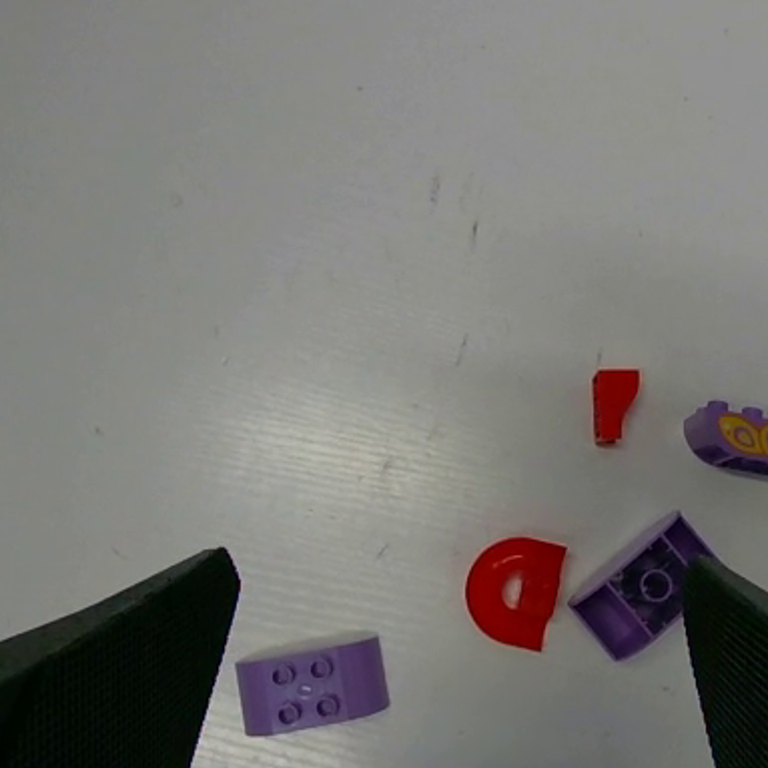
Input: After a horizontal flip of this frame, like a selfie preview, where would the red half-disc appear: left or right?
Output: left
Input: Would the red half-disc appear on the right or left if this photo were shown unmirrored?
Output: right
Input: Which way should the gripper move sideways to back away from the purple square brick @ (642, 588), right or left, from the camera's view?
Output: left
